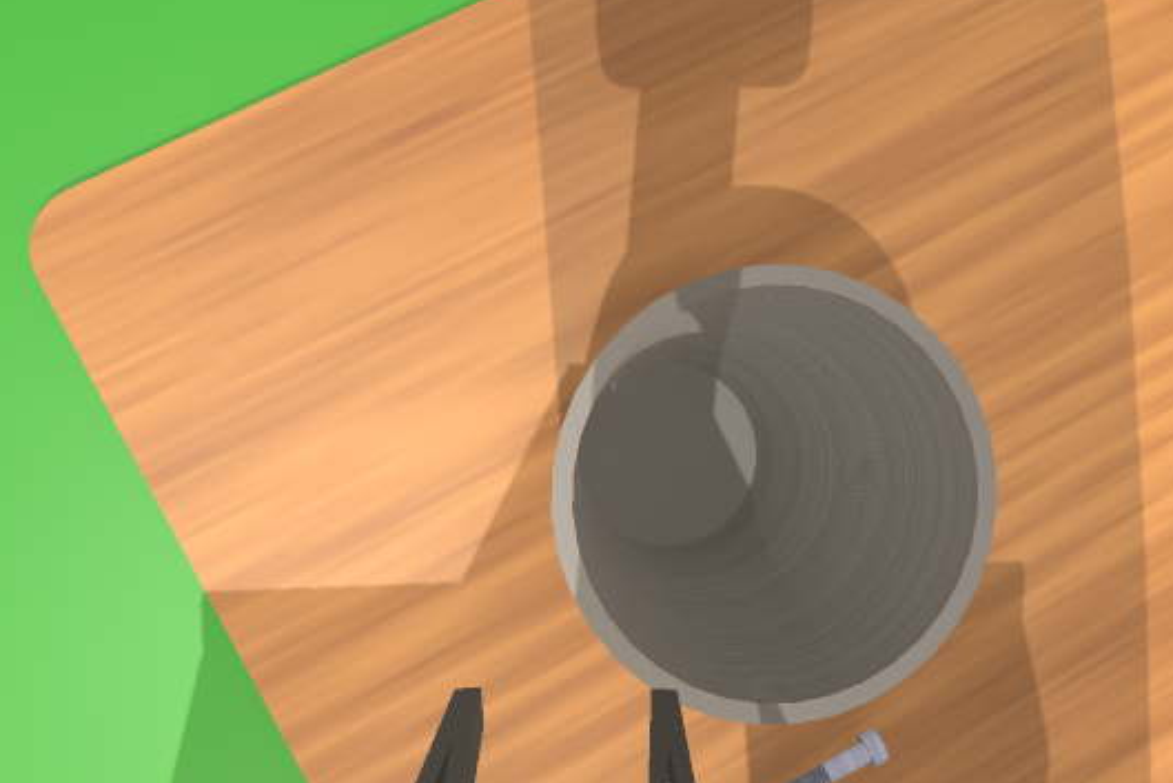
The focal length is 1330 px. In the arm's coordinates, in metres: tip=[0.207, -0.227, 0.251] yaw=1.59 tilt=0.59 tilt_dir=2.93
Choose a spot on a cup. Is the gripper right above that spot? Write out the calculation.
Cup: pixel (774, 493)
Going straight down, the gripper lands at: (508, 528)
Offset right in the image ≈ 0.056 m
Offset up in the image ≈ 0.010 m
Image right, in the arm's axes = (cos(yaw), sin(yaw)) = (cos(1.59), sin(1.59)) = (-0.019, 1.000)
Image up, in the arm's axes = (-sin(yaw), cos(yaw)) = (-1.000, -0.019)
Move = offset right · image right + offset up · image up = 0.056 · (-0.019, 1.000) + 0.010 · (-1.000, -0.019) = (-0.011, 0.056) m
New position = tip + move = (0.207, -0.227) + (-0.011, 0.056) = (0.196, -0.171) m
Length of the move = √((-0.011)² + 0.056²) = 0.057 m
Lined up (within 0.02 m)? 0.057 ≥ 0.02, so no
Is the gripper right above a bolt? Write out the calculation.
Bolt: pixel (830, 770)
Going straight down, the gripper lands at: (508, 528)
Offset right in the image ≈ 0.074 m
Offset up in the image ≈ -0.054 m
Image right, in the arm's axes = (cos(yaw), sin(yaw)) = (cos(1.59), sin(1.59)) = (-0.019, 1.000)
Image up, in the arm's axes = (-sin(yaw), cos(yaw)) = (-1.000, -0.019)
Move = offset right · image right + offset up · image up = 0.074 · (-0.019, 1.000) + (-0.054) · (-1.000, -0.019) = (0.053, 0.075) m
New position = tip + move = (0.207, -0.227) + (0.053, 0.075) = (0.260, -0.152) m
Length of the move = √(0.053² + 0.075²) = 0.092 m
Lined up (within 0.02 m)? 0.092 ≥ 0.02, so no
